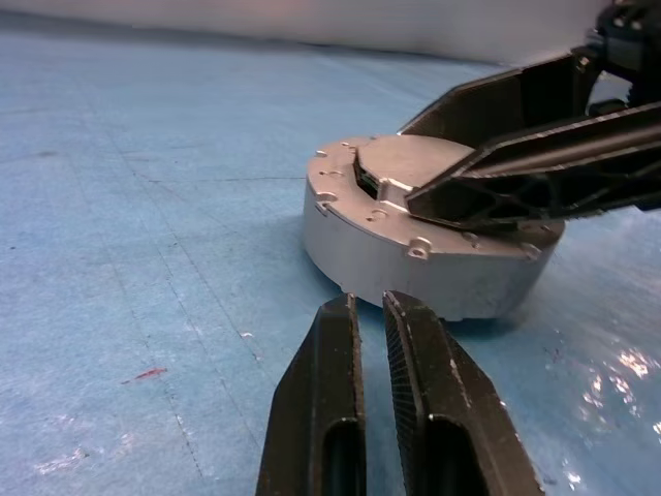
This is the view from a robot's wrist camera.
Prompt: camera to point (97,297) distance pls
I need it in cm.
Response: Maybe 12.2 centimeters.

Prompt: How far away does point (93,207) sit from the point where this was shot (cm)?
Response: The camera is 15.7 centimeters from point (93,207).

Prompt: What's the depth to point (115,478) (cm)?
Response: Point (115,478) sits about 8.5 centimeters away.

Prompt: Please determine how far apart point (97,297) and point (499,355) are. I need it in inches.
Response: 5.0 inches or so.

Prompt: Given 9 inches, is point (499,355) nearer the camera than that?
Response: Yes.

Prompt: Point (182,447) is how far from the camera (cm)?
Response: Depth: 9.2 centimeters.

